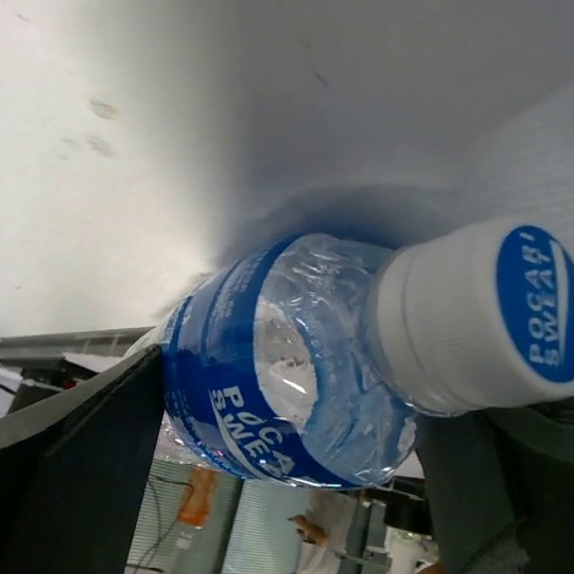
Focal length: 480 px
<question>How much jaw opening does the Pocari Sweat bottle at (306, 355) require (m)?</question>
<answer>0.049 m</answer>
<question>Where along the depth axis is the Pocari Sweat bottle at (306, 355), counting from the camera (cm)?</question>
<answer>9.8 cm</answer>
